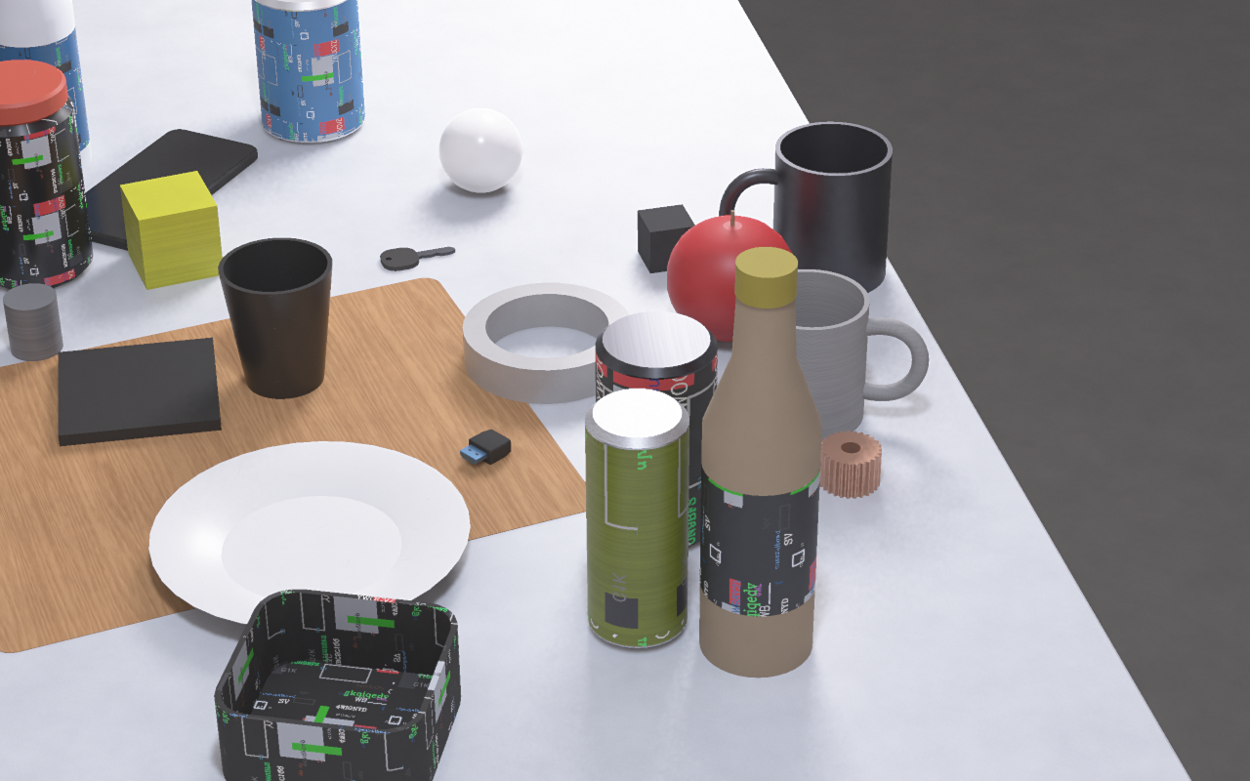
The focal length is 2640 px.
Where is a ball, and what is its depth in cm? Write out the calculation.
Position in the image: (480, 150)
Edge pixels: (480, 108), (480, 192)
Apparent size = 192 - 108 = 84 px
Actual size ≈ 5.7 cm
Depth = focal length * actual size / apparent size = 2640 * 5.7 / 84 = 179.1 cm
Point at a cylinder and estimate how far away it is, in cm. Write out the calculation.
Position in the image: (33, 322)
Edge pixels: (27, 284), (38, 360)
Apparent size = sqrt((38 - 27)^2 + (360 - 284)^2) = 77 px
Actual size ≈ 4.7 cm
Depth = focal length * actual size / apparent size = 2640 * 4.7 / 77 = 161.1 cm
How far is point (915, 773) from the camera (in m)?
1.303
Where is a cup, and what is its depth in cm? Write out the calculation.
Position in the image: (279, 313)
Edge pixels: (268, 238), (307, 393)
Apparent size = sqrt((307 - 268)^2 + (393 - 238)^2) = 160 px
Actual size ≈ 9.7 cm
Depth = focal length * actual size / apparent size = 2640 * 9.7 / 160 = 160.0 cm
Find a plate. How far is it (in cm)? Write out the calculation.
Position in the image: (309, 527)
Edge pixels: (149, 550), (465, 505)
Apparent size = sqrt((465 - 149)^2 + (550 - 505)^2) = 319 px
Actual size ≈ 17.5 cm
Depth = focal length * actual size / apparent size = 2640 * 17.5 / 319 = 144.8 cm
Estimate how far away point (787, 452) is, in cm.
129.4
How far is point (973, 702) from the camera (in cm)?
135.0
